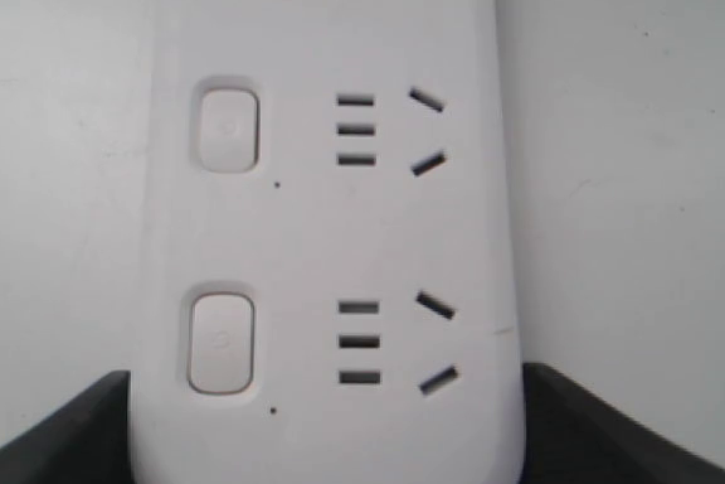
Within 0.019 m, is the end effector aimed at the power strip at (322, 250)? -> No
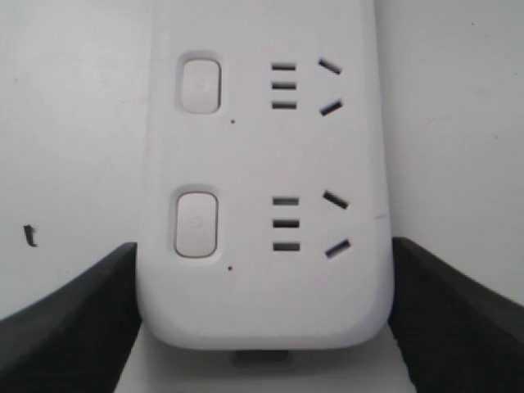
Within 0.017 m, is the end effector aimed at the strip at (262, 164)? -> No
